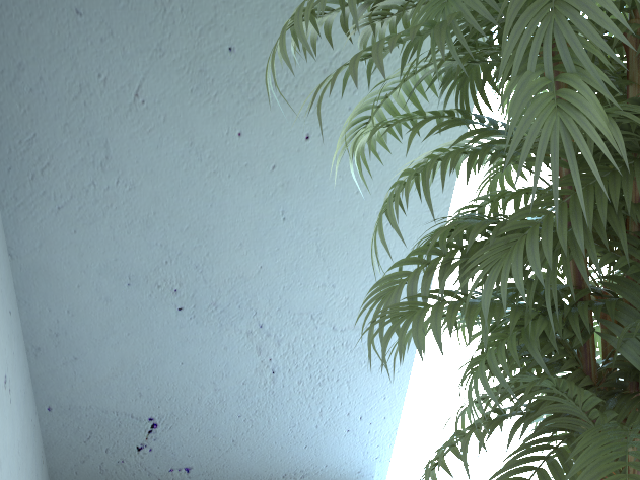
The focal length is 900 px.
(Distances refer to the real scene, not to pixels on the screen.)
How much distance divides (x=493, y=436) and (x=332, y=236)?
162cm

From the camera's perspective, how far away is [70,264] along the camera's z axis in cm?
233

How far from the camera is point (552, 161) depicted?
0.94m

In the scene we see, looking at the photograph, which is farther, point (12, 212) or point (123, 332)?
point (123, 332)

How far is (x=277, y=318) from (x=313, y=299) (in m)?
0.12

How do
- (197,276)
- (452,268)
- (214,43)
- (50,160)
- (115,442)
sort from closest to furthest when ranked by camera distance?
(452,268), (214,43), (50,160), (197,276), (115,442)

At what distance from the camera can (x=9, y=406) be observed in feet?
7.21

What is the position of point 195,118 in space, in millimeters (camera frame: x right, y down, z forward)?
(-284, -279, 2100)

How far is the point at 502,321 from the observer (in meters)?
1.53

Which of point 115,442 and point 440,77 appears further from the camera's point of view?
point 115,442

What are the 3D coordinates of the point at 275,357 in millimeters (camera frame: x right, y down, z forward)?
(-131, 349, 2683)

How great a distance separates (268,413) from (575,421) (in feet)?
5.53

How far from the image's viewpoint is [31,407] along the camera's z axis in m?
2.57

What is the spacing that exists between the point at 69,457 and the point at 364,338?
99 centimetres

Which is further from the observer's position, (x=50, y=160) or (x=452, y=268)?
(x=50, y=160)

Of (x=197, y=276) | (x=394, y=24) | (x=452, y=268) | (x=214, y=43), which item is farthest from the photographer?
(x=197, y=276)

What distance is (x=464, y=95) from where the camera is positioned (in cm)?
150

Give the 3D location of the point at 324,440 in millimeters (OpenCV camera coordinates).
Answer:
(14, 670, 2996)

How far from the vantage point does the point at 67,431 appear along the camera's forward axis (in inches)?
108

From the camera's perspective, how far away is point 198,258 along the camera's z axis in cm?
238

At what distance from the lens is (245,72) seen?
6.69ft

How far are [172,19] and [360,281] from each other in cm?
93

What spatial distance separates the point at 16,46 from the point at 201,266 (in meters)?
0.74
